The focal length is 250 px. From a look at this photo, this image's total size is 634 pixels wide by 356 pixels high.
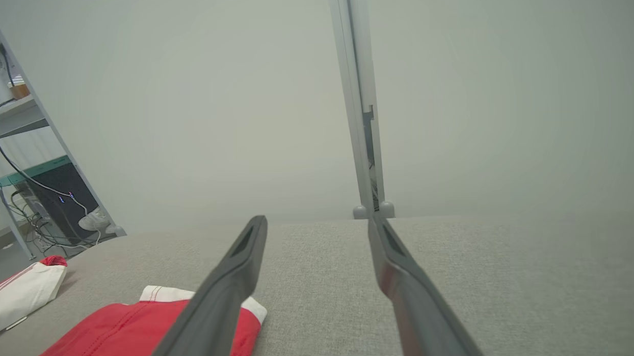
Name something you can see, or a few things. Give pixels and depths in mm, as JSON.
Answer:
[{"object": "garment", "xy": [131, 332], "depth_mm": 199}]

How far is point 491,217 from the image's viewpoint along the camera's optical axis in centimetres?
35.3

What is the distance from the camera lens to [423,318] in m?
0.063

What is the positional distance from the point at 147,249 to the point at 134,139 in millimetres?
487

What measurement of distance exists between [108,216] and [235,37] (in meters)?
0.867

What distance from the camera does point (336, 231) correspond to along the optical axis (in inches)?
15.67

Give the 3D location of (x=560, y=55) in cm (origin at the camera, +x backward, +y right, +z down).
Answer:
(-49.1, 47.4, -24.0)

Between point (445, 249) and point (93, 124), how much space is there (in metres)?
1.043

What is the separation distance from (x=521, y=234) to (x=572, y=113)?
40.6 centimetres

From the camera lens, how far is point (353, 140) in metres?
0.653

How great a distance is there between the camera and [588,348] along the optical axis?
0.548 feet

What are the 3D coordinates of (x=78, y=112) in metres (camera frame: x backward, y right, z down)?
(-0.790, -0.766, -0.212)

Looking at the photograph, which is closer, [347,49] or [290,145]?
[347,49]

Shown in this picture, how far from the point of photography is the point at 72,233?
1356 mm

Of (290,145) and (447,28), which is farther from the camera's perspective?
(290,145)

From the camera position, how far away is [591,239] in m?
0.274

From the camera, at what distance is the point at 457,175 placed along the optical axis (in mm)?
630

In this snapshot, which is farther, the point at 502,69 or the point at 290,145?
the point at 290,145
